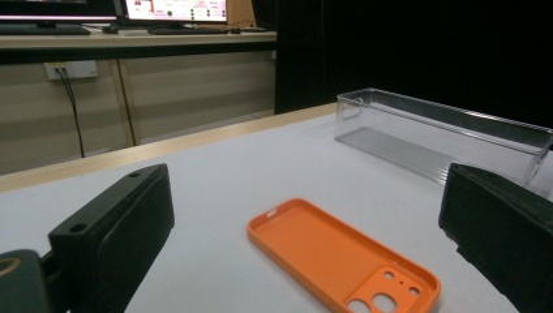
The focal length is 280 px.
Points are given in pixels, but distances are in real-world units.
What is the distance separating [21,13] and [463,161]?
183.9cm

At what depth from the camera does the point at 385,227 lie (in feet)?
0.919

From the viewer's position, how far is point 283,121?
601 millimetres

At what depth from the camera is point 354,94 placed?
46.3cm

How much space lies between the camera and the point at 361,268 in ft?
0.754

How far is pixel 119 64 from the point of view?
1278mm

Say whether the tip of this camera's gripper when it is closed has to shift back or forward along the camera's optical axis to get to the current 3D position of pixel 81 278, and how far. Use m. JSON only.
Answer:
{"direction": "back", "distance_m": 0.057}

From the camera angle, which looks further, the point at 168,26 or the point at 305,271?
the point at 168,26

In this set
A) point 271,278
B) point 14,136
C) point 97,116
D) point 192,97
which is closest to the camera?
point 271,278

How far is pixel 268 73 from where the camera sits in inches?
73.91

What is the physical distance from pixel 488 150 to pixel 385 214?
135 millimetres

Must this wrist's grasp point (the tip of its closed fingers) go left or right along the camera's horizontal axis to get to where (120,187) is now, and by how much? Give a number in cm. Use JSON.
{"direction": "left", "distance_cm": 5.1}

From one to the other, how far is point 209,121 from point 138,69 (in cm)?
48.9

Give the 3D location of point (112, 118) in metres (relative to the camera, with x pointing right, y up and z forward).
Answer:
(-0.781, 0.185, 1.339)

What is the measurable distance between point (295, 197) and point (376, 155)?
0.587 feet

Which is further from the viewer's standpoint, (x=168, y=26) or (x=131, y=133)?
(x=168, y=26)

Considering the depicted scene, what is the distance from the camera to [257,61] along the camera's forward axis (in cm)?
177.9

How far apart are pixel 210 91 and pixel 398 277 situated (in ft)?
5.166

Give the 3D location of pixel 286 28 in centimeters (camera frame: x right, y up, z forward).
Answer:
(4.4, 62.0, 135.9)

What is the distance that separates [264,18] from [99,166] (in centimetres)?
190.7

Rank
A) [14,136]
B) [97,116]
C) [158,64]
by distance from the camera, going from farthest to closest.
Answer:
[158,64]
[97,116]
[14,136]

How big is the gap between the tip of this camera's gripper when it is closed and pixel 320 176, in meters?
0.253

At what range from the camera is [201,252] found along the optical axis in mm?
243

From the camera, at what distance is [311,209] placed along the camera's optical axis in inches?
11.49

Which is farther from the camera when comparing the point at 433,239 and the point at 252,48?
the point at 252,48

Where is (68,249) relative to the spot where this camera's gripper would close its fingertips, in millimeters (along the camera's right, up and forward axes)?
(-50, -11, -59)

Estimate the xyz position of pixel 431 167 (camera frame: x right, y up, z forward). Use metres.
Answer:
(0.198, -0.014, 0.362)
